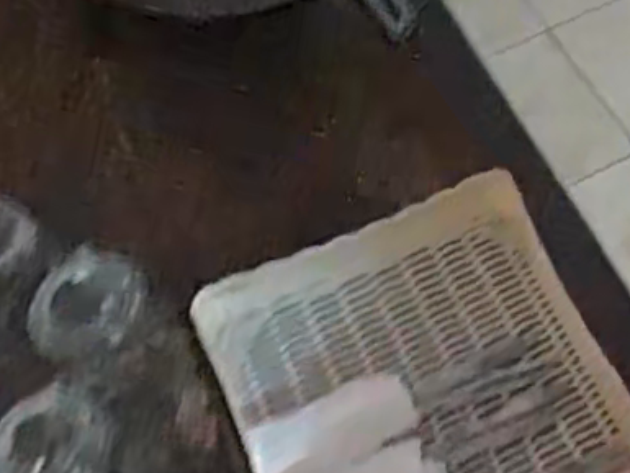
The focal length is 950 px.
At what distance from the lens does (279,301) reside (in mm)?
647

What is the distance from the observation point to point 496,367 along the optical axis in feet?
1.964

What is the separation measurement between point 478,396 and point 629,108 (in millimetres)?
1000

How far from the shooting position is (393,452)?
0.576 m

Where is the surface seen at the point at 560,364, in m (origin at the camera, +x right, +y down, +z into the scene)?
(0.155, 0.082, 0.592)

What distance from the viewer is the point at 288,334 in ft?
2.087

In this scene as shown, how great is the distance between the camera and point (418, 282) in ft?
2.068

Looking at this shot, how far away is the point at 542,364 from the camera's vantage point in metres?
0.594

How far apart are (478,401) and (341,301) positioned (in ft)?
0.366

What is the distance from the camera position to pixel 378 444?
58.1cm

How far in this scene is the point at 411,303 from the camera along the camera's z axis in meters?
0.627

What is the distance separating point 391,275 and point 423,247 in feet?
0.089

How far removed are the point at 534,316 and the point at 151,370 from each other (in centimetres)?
24.2

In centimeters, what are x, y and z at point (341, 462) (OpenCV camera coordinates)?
(1.9, 13.0, 57.4)

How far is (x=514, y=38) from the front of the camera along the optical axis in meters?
1.542

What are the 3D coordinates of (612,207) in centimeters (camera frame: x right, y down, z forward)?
(44.9, -4.2, 138.9)
